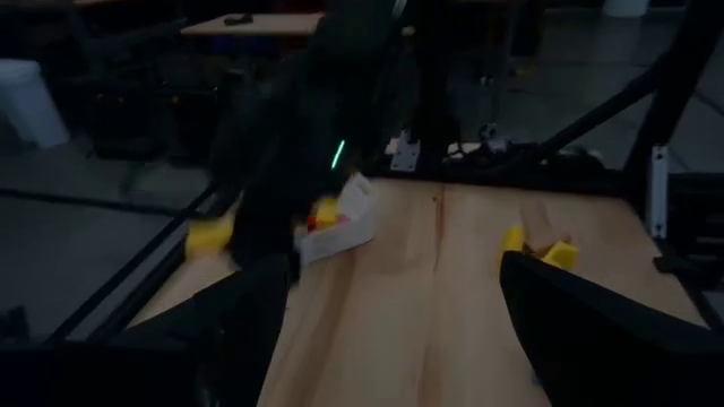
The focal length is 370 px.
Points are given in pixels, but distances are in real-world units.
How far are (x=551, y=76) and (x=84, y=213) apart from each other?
13.906 feet

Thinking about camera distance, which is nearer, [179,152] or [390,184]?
[390,184]

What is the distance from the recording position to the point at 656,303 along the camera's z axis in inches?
18.81

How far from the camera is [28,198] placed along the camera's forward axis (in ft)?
7.912

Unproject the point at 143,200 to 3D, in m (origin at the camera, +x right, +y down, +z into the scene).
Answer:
(-1.426, -0.042, 2.342)

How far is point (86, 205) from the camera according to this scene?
2.319 metres

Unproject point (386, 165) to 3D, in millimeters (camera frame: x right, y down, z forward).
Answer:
(46, -88, 774)

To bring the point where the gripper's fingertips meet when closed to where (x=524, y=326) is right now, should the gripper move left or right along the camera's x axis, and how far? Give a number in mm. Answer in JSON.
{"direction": "right", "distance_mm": 31}

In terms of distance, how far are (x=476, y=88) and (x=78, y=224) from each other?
3.225 metres

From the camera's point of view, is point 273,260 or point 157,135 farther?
point 157,135

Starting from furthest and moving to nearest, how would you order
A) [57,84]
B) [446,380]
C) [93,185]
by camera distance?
[57,84] → [93,185] → [446,380]

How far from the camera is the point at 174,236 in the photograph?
79.67 inches

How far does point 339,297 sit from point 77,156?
332.4 cm

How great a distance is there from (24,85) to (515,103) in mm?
3957

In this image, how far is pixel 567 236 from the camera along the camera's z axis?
0.592 meters

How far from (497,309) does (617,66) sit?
15.389ft

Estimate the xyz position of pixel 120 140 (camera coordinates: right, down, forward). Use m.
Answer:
(-1.862, -0.507, 2.769)

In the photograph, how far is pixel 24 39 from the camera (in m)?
3.080

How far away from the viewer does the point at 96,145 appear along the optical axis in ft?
9.292

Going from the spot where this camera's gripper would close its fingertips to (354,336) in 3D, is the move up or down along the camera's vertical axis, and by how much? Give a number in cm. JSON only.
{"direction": "down", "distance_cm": 14.2}

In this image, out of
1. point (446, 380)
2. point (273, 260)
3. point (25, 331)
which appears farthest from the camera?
point (25, 331)

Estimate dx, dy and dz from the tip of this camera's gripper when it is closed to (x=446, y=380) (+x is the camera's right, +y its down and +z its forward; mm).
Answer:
(81, 174, 297)

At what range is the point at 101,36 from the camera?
10.119 ft

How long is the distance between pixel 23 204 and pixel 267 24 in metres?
2.102

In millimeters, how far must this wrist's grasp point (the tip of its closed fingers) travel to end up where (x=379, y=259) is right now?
463

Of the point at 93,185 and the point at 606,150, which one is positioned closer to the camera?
the point at 606,150

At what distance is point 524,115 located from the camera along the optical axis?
9.786 feet
